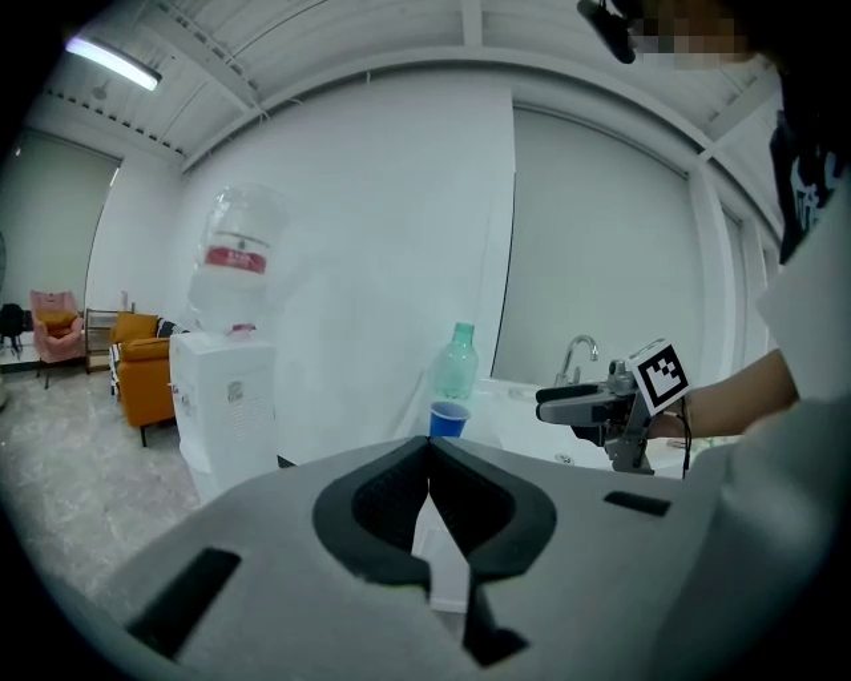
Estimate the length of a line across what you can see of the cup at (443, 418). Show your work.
Physical size ≈ 6.0 cm
Edges: (429, 417), (465, 420)
Size in the image = √((465 − 429)² + (420 − 417)²) = 36 px
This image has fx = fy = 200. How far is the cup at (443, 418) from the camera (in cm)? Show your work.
Distance = focal length × physical size ÷ size in the image = 200 × 6.0 ÷ 36 = 33.3 cm
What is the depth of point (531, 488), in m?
0.05
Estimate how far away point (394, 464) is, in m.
0.07
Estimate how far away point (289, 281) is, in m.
0.89
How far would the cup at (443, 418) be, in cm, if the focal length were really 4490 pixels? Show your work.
Distance = focal length × physical size ÷ size in the image = 4490 × 6.0 ÷ 36 = 748.3 cm
